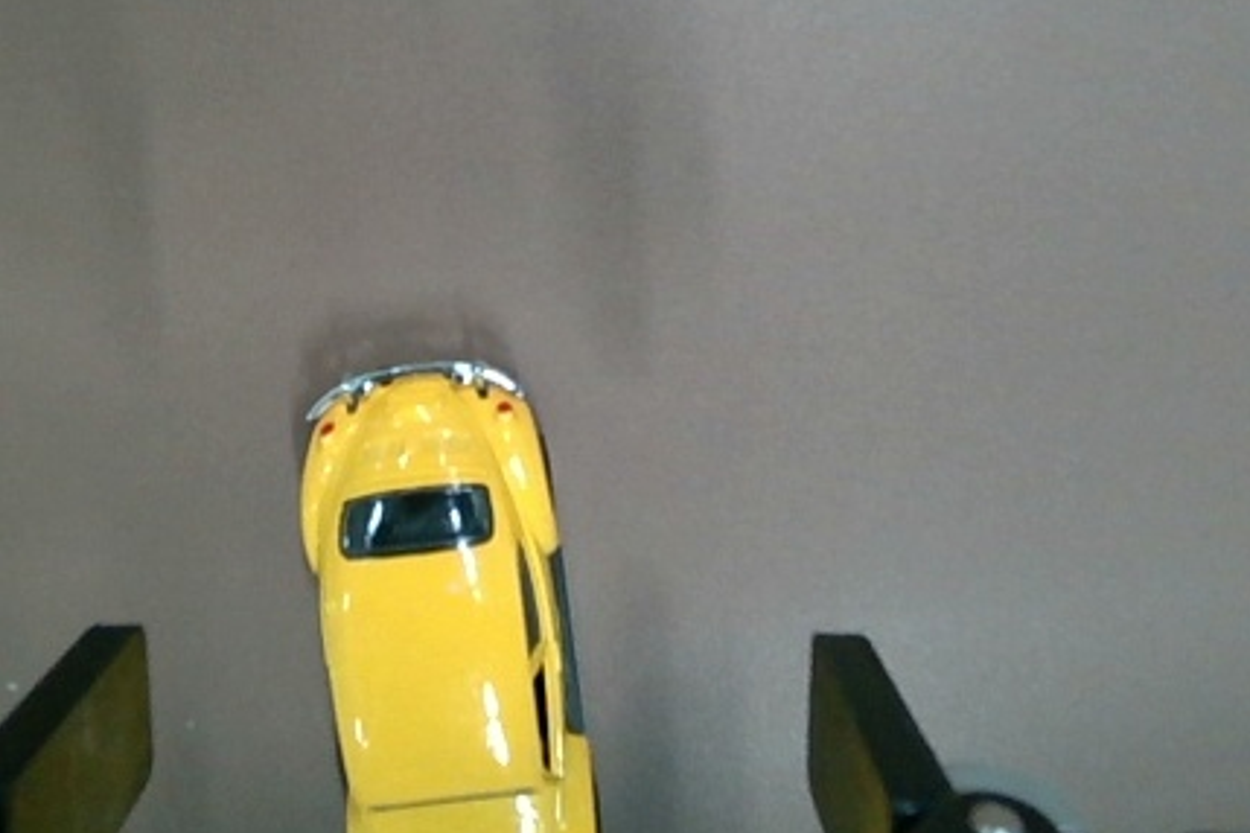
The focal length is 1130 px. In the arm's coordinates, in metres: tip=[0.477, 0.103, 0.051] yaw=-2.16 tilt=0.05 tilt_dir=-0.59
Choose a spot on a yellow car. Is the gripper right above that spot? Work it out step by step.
Yellow car: at (423, 505)
Spot straight below the gripper: (499, 586)
Gap right in the picture ≈ -0.012 m
Gap up in the picture ≈ 0.013 m
Picture right, in the arm's axes = (cos(yaw), sin(yaw)) = (cos(-2.16), sin(-2.16)) = (-0.556, -0.831)
Picture up, in the arm's axes = (-sin(yaw), cos(yaw)) = (0.831, -0.556)
Move = gap right × picture right + gap up × picture up = -0.012 × (-0.556, -0.831) + 0.013 × (0.831, -0.556) = (0.017, 0.003) m
Target = tip + move = (0.477, 0.103) + (0.017, 0.003) = (0.494, 0.106) m
Distance to move = √(0.017² + 0.003²) = 0.017 m
Lined up (within 0.02 m)? 0.017 < 0.02, so yes
